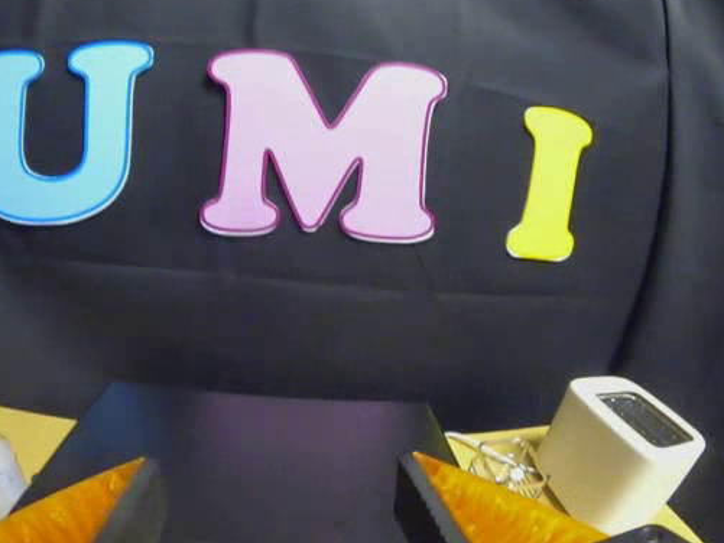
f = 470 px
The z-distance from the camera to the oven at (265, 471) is 30 centimeters.
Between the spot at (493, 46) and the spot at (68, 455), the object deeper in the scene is the spot at (493, 46).
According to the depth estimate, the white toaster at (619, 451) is 45 centimeters from the camera.
